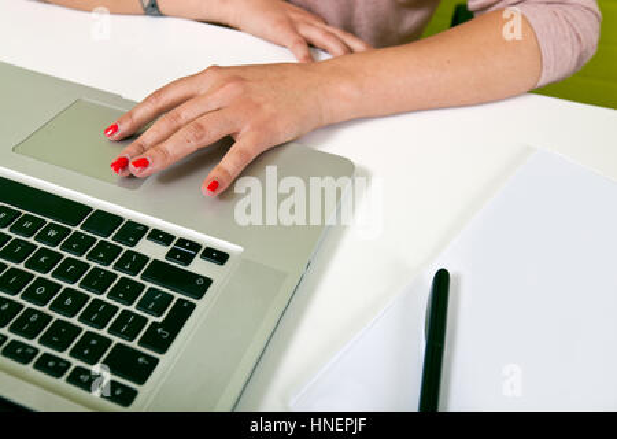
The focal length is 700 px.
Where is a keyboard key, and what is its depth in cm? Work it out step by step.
Position in the image: (177, 279)
Edge pixels: (146, 269), (207, 288)
Size in pixels = √((207 - 146)² + (288 - 269)²) = 64 px
True size ≈ 3.9 cm
Distance = focal length × true size / size in pixels = 700 × 3.9 / 64 = 42.7 cm
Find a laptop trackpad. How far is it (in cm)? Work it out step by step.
Position in the image: (80, 143)
Edge pixels: (36, 131), (144, 180)
Size in pixels = √((144 - 36)² + (180 - 131)²) = 119 px
True size ≈ 8.5 cm
Distance = focal length × true size / size in pixels = 700 × 8.5 / 119 = 50.0 cm
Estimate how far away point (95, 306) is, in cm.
40.2
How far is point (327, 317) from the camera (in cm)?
43.1
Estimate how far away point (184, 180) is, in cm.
48.4
